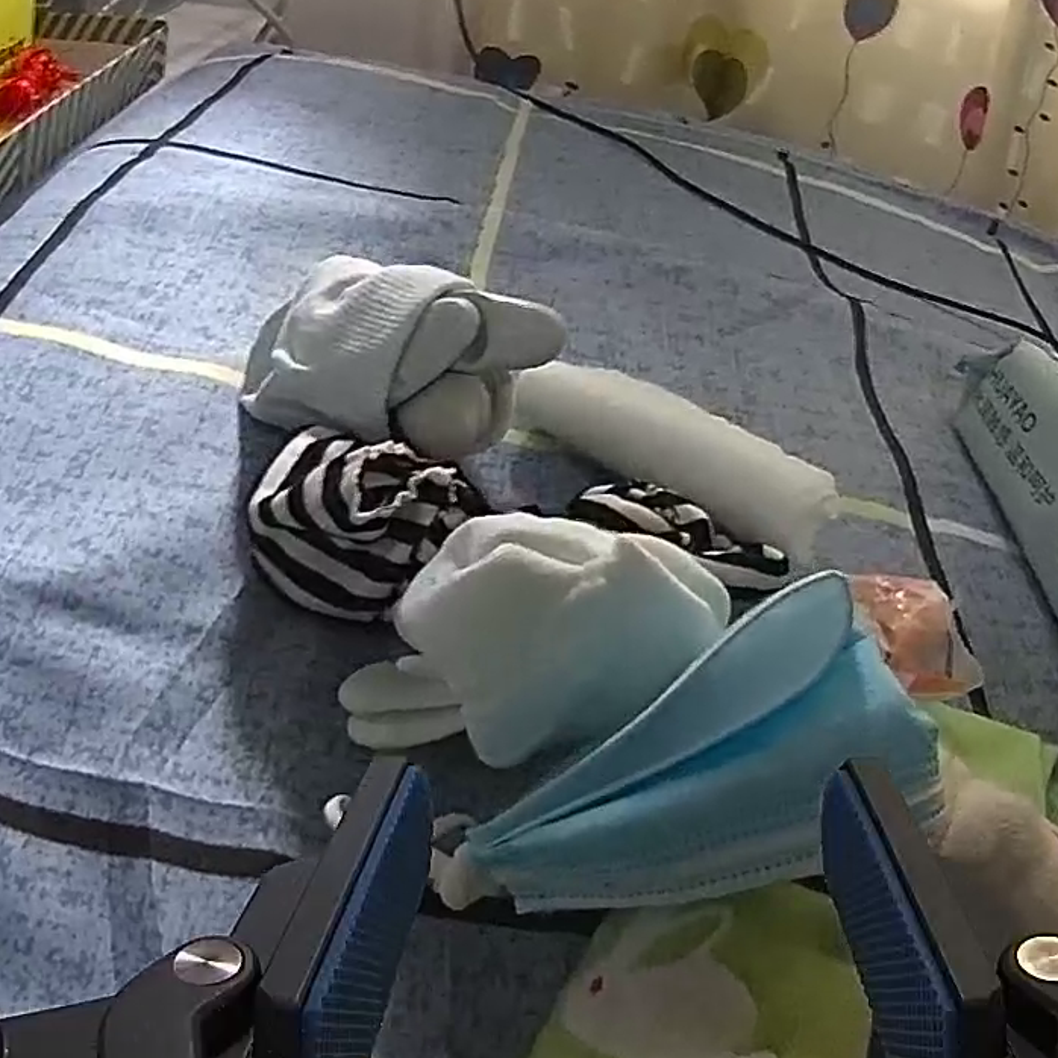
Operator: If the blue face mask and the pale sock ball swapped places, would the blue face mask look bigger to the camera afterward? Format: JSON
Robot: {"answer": "no"}
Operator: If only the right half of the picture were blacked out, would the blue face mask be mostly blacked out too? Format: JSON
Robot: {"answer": "yes"}
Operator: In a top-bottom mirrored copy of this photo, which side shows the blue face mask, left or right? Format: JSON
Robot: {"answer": "right"}
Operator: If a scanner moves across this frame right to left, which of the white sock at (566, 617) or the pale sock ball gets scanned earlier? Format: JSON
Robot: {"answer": "the white sock"}
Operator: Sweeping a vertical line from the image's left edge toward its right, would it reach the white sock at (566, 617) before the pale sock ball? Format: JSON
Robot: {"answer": "no"}
